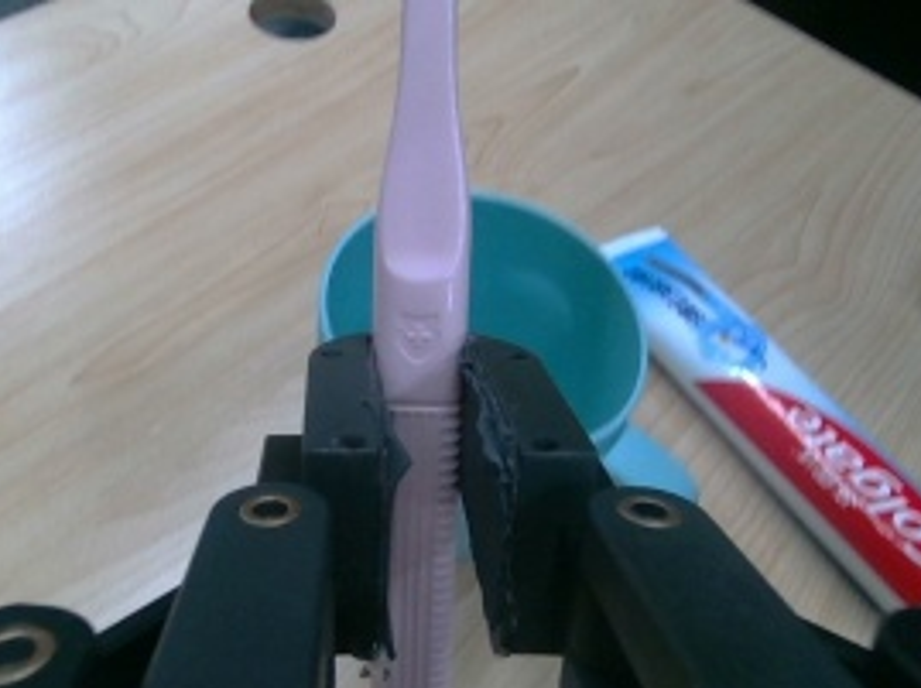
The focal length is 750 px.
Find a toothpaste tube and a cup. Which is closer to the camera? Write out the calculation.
Toothpaste tube: at (902, 545), depth ≈ 25.4 cm
Cup: at (549, 299), depth ≈ 23.1 cm
Depths: 23.1 < 25.4
Answer: cup
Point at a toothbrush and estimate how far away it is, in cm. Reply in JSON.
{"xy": [422, 231], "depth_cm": 9.4}
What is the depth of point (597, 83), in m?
0.41
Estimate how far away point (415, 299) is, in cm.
9.6
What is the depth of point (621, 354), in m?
0.21
